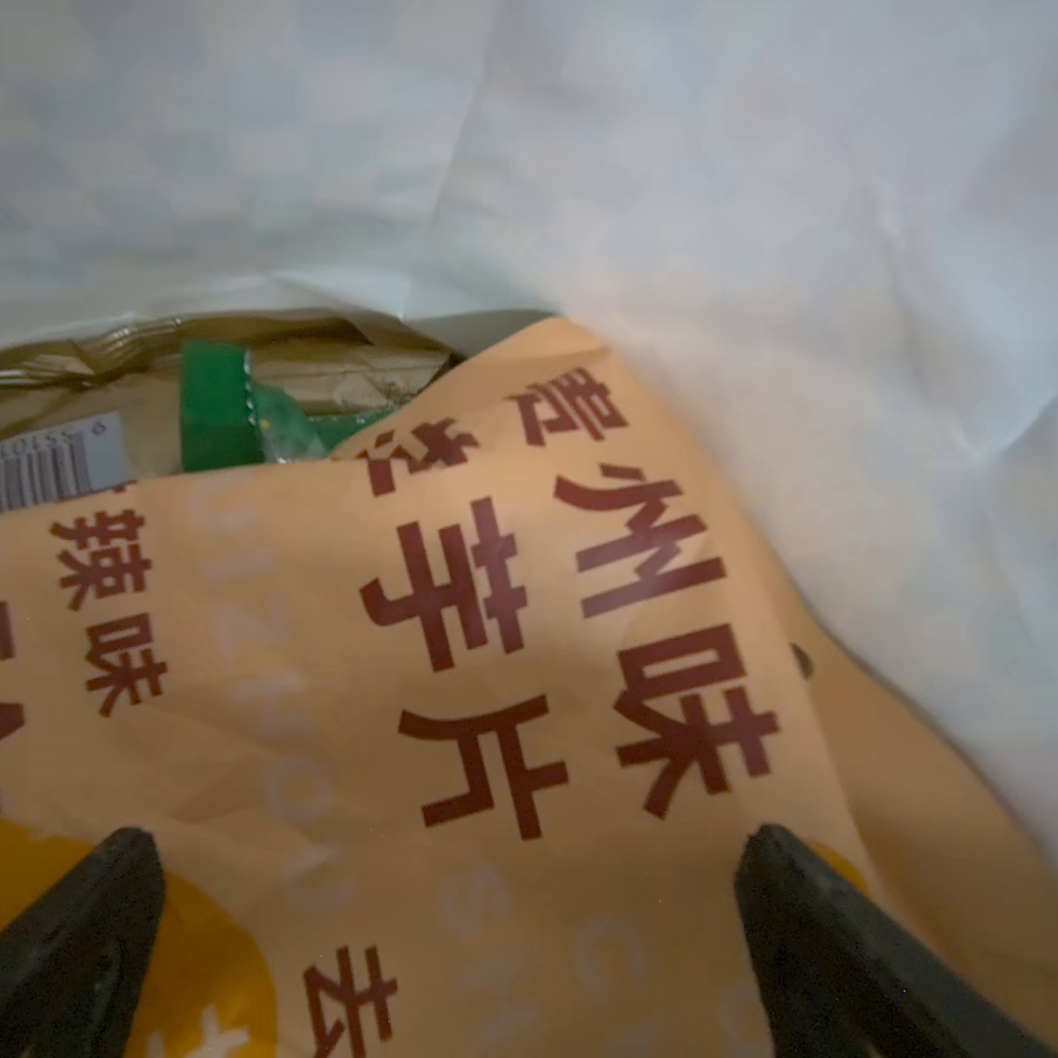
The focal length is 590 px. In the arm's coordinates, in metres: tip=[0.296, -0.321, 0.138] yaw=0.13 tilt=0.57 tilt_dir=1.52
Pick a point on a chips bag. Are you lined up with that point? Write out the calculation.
Chips bag: at (432, 642)
Going straight down, the gripper lands at: (436, 851)
Gap right in the picture ≈ -0.001 m
Gap up in the picture ≈ 0.033 m
Picture right, in the arm's axes = (cos(yaw), sin(yaw)) = (cos(0.13), sin(0.13)) = (0.992, 0.130)
Picture up, in the arm's axes = (-sin(yaw), cos(yaw)) = (-0.130, 0.992)
Move = gap right * picture right + gap up * picture up = -0.001 * (0.992, 0.130) + 0.033 * (-0.130, 0.992) = (-0.005, 0.033) m
Goal = tip + move = (0.296, -0.321) + (-0.005, 0.033) = (0.291, -0.288) m
Length of the move = sqrt((-0.005)^2 + 0.033^2) = 0.033 m
Lined up (within 0.02 m)? 0.033 >= 0.02, so no
